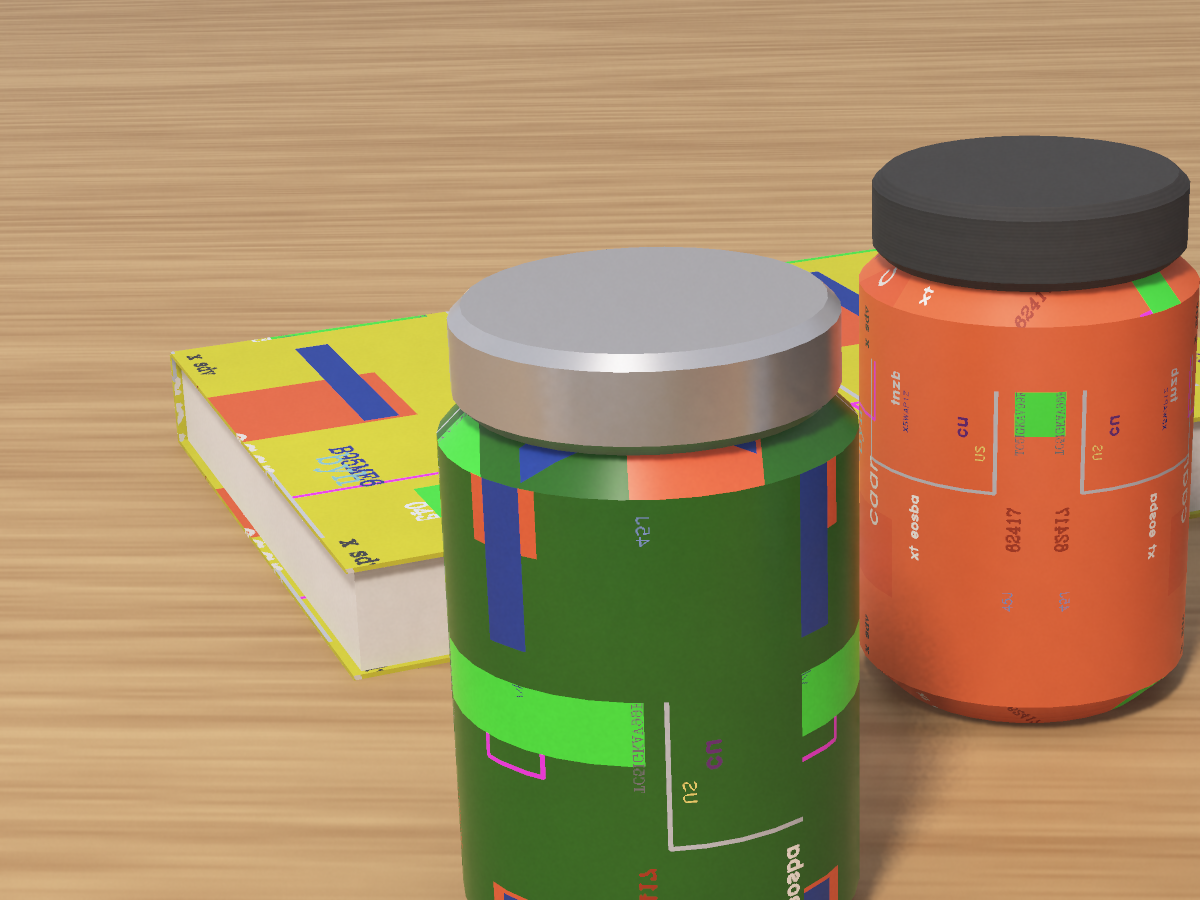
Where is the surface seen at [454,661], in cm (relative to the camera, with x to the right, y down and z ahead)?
(-2.2, 3.2, 40.1)

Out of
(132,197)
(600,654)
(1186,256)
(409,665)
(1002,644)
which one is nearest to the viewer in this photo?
(600,654)

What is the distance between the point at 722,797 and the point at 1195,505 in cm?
22.3

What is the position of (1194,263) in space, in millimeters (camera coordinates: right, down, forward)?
(171, -54, 755)

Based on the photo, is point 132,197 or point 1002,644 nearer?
point 1002,644

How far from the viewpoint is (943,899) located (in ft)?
1.386

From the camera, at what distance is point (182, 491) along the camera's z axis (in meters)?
0.610

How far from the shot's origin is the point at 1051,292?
0.451 m

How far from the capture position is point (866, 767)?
46.7 centimetres

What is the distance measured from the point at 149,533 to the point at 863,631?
17.5cm

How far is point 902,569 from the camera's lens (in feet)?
1.566

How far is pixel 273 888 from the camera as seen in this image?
43.3 centimetres

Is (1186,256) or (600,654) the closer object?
(600,654)

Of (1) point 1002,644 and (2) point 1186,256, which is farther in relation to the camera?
(2) point 1186,256

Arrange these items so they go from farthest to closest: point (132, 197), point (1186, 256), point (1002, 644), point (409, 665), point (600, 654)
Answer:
point (132, 197) > point (1186, 256) > point (409, 665) > point (1002, 644) > point (600, 654)

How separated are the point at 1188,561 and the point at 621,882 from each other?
205 mm

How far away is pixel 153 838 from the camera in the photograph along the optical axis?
0.451m

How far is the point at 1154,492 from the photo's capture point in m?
0.467

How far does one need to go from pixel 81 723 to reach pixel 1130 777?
7.64 inches

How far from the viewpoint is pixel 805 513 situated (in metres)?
0.377

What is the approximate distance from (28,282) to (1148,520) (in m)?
0.416

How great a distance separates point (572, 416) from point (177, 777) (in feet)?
0.468

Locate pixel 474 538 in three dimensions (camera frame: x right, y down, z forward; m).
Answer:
(-0.018, 0.013, 0.383)
